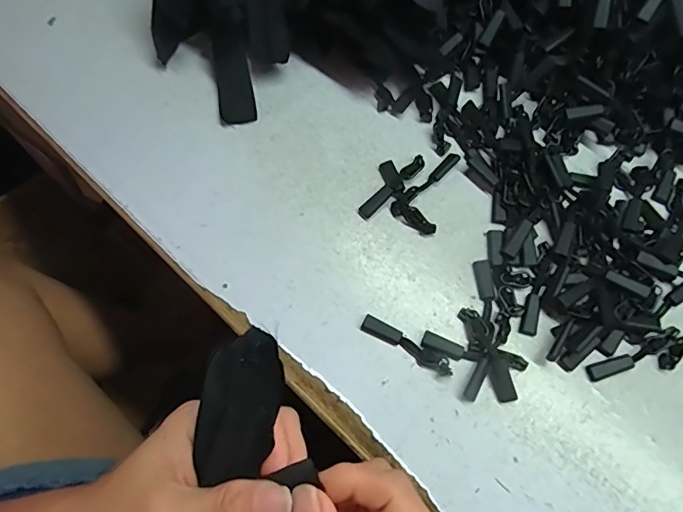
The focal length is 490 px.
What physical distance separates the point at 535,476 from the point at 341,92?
0.270 meters

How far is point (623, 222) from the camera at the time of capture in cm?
29.5

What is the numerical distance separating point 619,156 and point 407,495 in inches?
9.78

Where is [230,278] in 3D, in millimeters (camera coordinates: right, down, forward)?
(-68, 14, 301)

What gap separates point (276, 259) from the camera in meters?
0.305

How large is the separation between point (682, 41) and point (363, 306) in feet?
0.850

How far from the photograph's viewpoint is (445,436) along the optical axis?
26.7 cm

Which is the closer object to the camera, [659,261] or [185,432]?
[185,432]

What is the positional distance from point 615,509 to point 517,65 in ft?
0.889

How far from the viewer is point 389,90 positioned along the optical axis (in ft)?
1.123

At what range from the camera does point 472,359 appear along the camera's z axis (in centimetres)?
27.7

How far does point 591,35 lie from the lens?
0.311 metres

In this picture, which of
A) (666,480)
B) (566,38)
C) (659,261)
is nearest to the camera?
(666,480)

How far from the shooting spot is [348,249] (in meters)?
0.306

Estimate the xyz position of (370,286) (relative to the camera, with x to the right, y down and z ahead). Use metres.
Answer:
(0.017, 0.018, 0.296)

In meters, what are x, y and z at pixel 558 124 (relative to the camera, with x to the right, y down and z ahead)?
(0.144, -0.087, 0.326)

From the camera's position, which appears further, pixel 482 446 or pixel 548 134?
pixel 548 134

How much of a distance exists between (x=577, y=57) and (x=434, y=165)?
11.6cm

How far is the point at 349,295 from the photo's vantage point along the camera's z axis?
29.5 centimetres

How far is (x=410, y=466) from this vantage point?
10.32 inches

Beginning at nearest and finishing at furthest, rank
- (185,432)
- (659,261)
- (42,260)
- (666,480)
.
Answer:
1. (185,432)
2. (666,480)
3. (659,261)
4. (42,260)

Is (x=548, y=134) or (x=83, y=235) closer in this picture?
(x=548, y=134)
